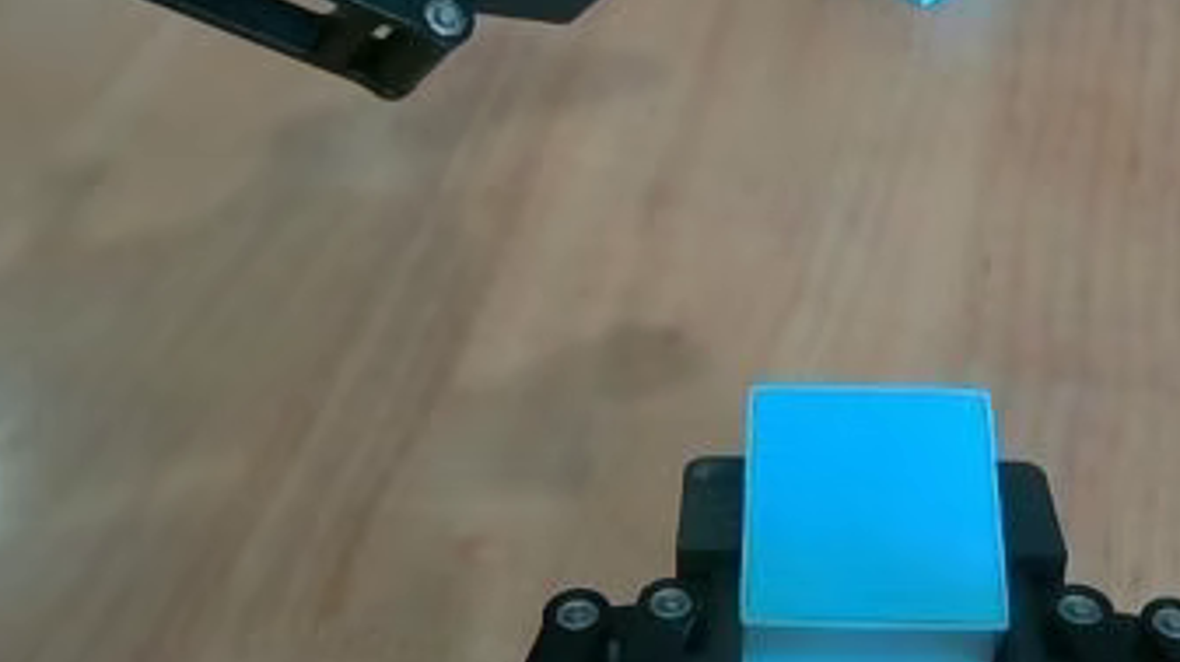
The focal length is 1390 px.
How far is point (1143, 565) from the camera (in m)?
0.226
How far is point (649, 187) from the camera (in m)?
0.278
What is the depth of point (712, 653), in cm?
14.6
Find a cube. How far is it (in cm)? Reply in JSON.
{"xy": [873, 600], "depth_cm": 15.1}
